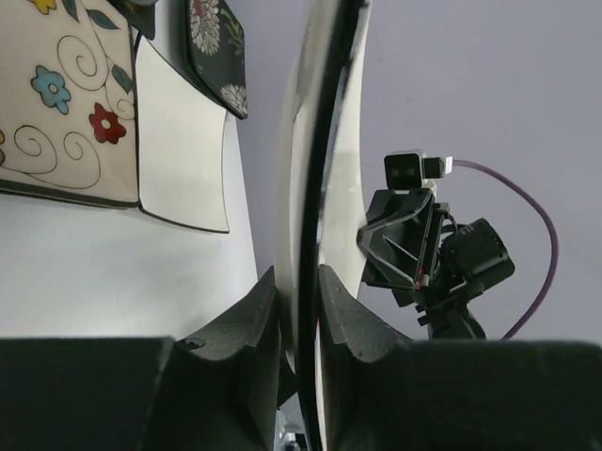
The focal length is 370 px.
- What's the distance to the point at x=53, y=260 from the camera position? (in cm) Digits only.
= 31
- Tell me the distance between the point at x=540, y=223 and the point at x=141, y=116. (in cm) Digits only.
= 70
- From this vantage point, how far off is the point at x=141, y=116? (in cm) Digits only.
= 42
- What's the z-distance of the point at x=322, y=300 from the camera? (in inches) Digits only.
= 4
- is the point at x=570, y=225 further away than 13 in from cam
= yep
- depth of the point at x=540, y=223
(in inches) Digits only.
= 27
